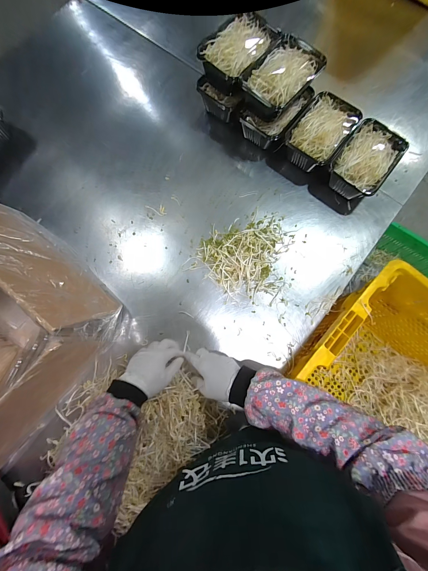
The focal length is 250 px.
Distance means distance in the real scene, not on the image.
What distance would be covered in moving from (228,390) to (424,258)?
127.1 cm

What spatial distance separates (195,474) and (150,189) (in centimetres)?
58.4

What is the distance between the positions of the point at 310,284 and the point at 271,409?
0.991ft

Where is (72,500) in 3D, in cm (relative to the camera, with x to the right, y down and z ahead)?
(-16.9, 25.6, 30.0)

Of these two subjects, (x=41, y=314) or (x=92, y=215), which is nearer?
(x=41, y=314)

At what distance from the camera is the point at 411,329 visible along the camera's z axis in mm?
636

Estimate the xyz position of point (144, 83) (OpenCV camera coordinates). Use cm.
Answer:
(-18.9, -55.2, 68.8)

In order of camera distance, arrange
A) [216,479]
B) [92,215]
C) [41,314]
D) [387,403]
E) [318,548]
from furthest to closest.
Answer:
[387,403], [92,215], [41,314], [216,479], [318,548]

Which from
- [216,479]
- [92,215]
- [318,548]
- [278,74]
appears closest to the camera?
[318,548]

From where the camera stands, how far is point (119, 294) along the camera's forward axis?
572 millimetres

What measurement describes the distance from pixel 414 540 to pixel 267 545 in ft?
0.408

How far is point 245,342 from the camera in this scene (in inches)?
21.52

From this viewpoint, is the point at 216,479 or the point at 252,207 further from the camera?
the point at 252,207

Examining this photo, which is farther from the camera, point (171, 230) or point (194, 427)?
point (171, 230)

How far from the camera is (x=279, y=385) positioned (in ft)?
1.286

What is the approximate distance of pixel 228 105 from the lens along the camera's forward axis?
60.9 centimetres

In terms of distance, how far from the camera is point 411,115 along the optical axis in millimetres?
664

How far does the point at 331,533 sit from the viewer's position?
20.6 centimetres

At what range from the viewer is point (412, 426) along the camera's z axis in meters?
0.626

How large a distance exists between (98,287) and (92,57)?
26.44 inches

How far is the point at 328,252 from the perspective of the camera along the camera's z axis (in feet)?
1.940

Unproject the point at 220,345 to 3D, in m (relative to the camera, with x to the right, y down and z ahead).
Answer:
(0.015, 0.131, 0.545)

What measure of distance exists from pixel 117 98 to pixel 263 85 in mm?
397
